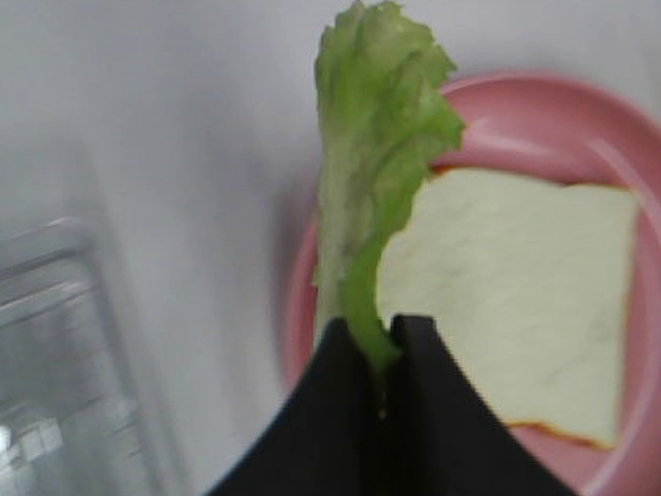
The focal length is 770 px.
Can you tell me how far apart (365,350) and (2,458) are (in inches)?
8.79

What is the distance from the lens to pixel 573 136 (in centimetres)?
34.4

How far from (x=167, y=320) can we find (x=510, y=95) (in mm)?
169

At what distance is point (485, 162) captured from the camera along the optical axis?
0.339 metres

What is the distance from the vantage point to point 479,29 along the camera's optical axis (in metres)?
0.351

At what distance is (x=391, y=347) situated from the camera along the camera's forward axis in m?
0.108

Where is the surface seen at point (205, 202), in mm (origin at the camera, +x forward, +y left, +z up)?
(313, 50, 18)

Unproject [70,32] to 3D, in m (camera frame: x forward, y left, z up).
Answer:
(0.304, 0.101, 0.084)

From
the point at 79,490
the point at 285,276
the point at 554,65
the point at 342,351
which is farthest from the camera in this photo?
the point at 554,65

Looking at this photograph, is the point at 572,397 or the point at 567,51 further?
the point at 567,51

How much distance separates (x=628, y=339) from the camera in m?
0.354

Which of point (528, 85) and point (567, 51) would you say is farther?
point (567, 51)

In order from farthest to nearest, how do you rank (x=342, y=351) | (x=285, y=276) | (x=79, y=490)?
(x=285, y=276), (x=79, y=490), (x=342, y=351)

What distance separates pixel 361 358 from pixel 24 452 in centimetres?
22.2

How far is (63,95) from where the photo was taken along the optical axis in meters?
0.302

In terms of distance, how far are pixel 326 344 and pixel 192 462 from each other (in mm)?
214

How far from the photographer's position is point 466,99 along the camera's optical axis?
321mm

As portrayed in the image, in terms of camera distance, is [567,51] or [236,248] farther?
[567,51]

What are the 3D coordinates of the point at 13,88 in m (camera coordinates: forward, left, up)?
(0.297, 0.119, 0.060)

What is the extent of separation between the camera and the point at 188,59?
31.5cm

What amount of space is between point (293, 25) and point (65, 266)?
134mm

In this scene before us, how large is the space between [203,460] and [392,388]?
8.56 inches

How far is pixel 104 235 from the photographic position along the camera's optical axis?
30.2 centimetres
